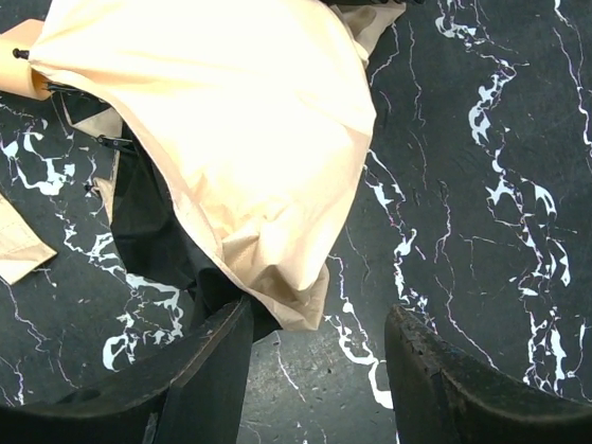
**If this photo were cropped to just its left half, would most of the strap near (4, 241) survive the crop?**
Yes.

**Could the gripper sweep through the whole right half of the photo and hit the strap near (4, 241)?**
No.

